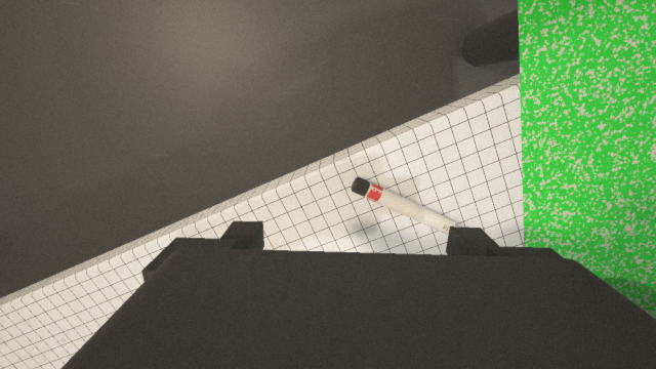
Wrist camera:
Operator: how far is it point column 9, row 308 to the pen seen at column 402, row 205
Give it in mm. Number only.
Robot: 285
Operator: how far is it point column 543, row 154 to point column 50, row 49
Give it in mm. Number only.
Robot: 1035
Operator: how far is it point column 24, row 248 to point column 52, row 223
Give it in mm. Number only.
Robot: 143
